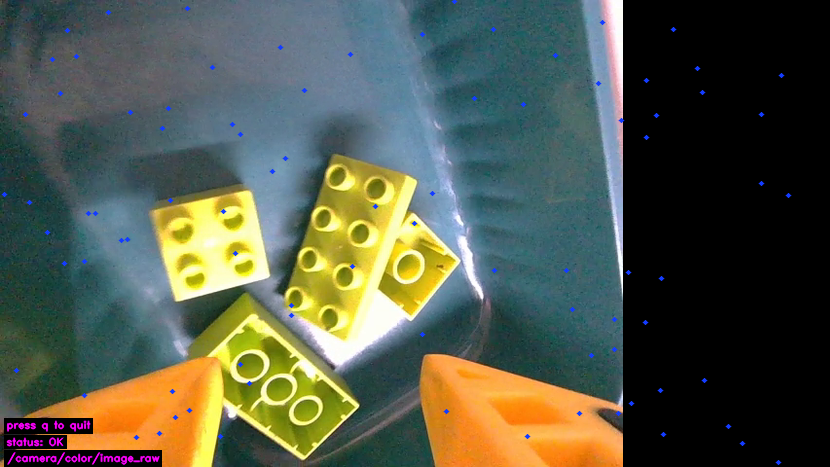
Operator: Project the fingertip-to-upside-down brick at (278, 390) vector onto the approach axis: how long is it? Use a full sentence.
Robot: Projected onto the approach axis, the distance from the fingertips to the upside-down brick at (278, 390) comes to 35mm.
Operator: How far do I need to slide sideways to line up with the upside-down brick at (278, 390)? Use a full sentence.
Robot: The TCP must translate sideways to align with the upside-down brick at (278, 390), by 16mm to the left.
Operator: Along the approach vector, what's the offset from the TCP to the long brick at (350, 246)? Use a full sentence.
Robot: To be level with the long brick at (350, 246), the gripper must still advance 50mm.
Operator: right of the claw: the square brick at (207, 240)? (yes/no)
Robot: no
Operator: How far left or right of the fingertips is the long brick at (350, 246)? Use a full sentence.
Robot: Seen from the wrist camera, the long brick at (350, 246) is offset from the fingertips by 11mm to the right.
